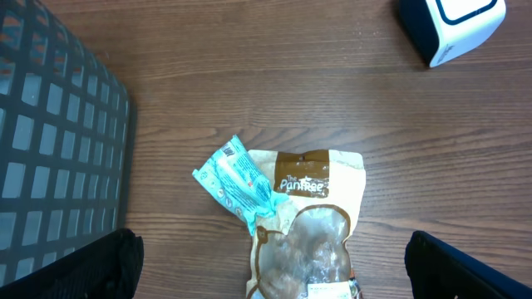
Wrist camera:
Question: how far forward must the claw go to be level with the teal packet
Answer in a sentence.
Answer: Only counting the approach direction, the teal packet is forward of the fingertip plane by 8.5 inches.

Question: Is the gripper to the left of the teal packet in the image?
Answer: no

